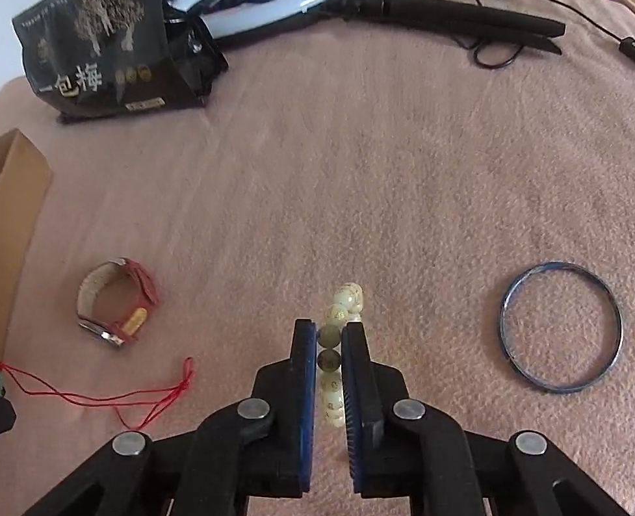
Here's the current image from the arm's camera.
**Question:** From the camera's point of view, is pixel x=90, y=47 more than 700 mm away?
**Answer:** no

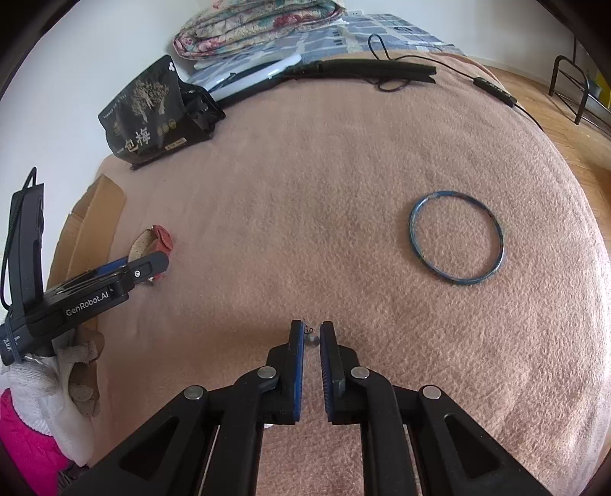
**Question:** From the camera's point of view, is pixel x=126, y=329 more than 300 mm away?
**Answer:** no

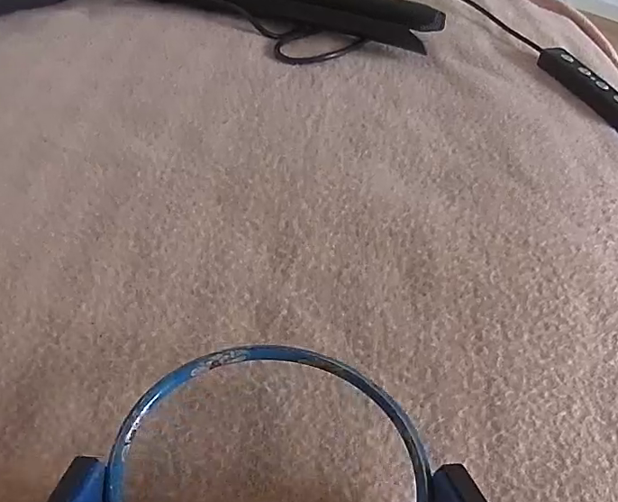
**Question:** From the camera's point of view, is pixel x=204, y=145 more than 90 mm away?
**Answer:** yes

